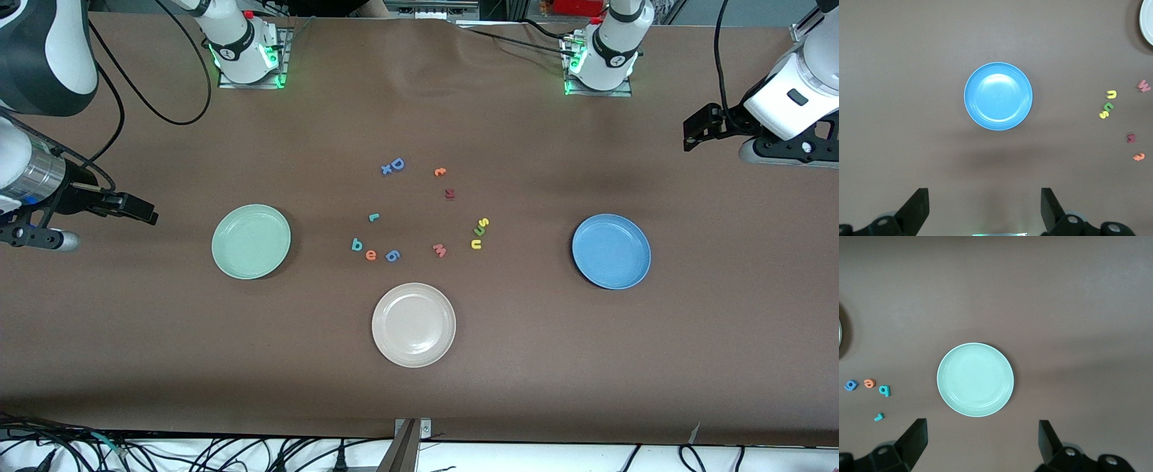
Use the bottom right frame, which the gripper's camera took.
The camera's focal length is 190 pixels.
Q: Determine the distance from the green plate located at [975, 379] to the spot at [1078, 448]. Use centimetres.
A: 35.2 cm.
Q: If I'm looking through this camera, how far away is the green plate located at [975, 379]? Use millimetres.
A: 508 mm.
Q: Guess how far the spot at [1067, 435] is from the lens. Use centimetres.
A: 52.9 cm.
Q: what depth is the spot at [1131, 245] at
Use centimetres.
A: 43.6 cm.
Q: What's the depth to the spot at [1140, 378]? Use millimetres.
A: 490 mm.
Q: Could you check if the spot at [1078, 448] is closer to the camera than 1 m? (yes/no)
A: Yes.
